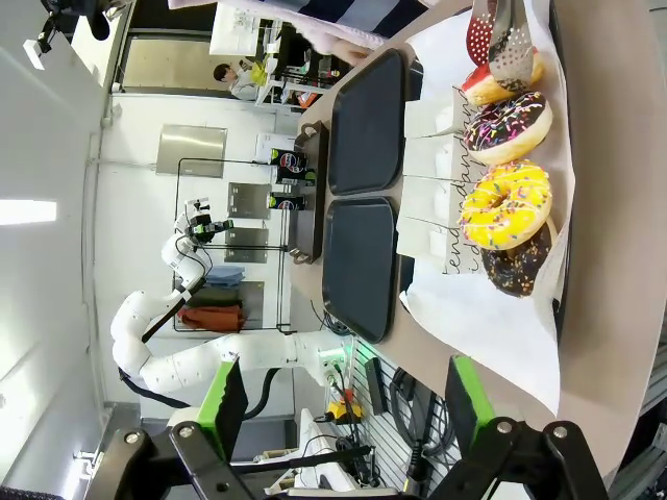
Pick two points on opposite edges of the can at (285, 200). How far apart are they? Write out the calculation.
Physical span: about 10.7 cm
Opposite edges: (267, 199), (305, 203)
Span in pixels = sqrt((305 - 267)^2 + (203 - 199)^2) = 38 px
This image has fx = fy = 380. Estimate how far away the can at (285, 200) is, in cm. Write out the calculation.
Distance = focal length * physical span / span in pixels = 380 * 10.7 / 38 = 107.0 cm
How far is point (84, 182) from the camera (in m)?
3.521
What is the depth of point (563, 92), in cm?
26.2
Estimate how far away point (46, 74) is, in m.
2.270
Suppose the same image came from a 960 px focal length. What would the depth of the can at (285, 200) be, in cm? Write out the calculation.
Distance = focal length * physical span / span in pixels = 960 * 10.7 / 38 = 270.3 cm
